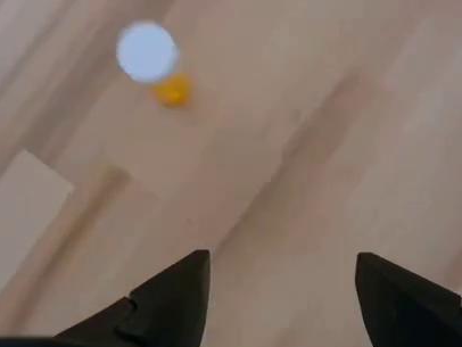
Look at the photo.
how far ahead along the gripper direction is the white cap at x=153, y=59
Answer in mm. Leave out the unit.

80

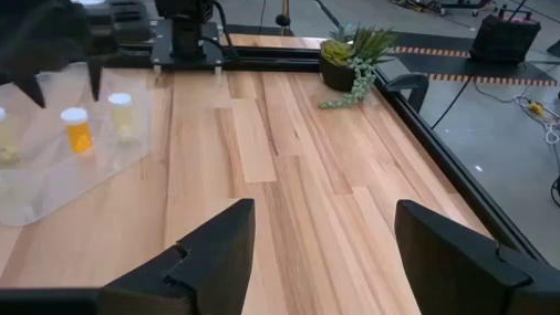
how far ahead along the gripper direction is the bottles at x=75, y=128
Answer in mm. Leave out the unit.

305

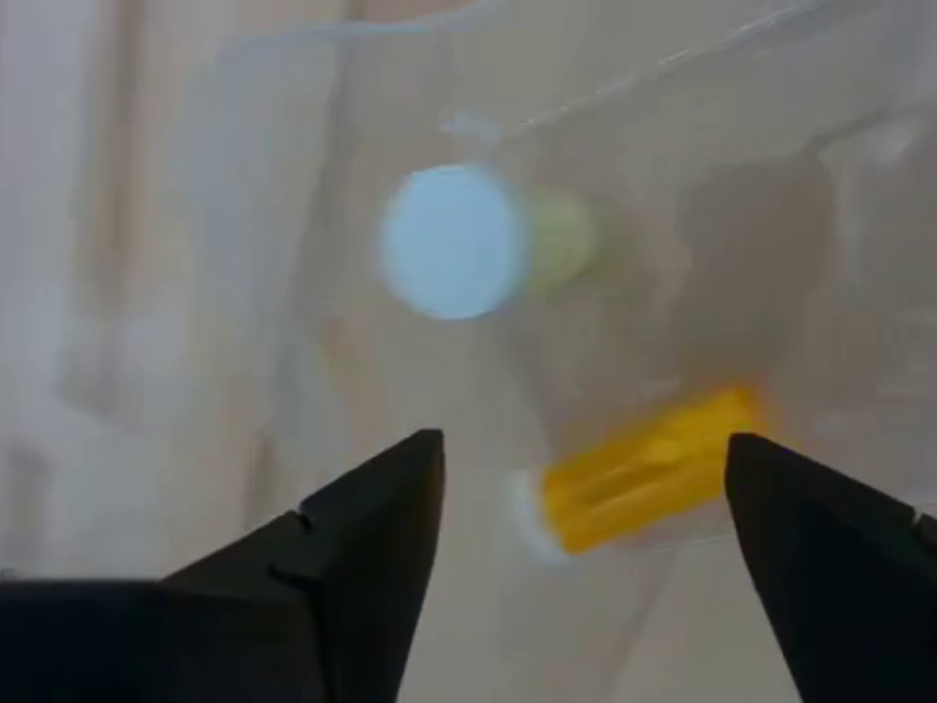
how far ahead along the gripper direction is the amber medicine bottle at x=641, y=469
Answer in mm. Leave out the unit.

43

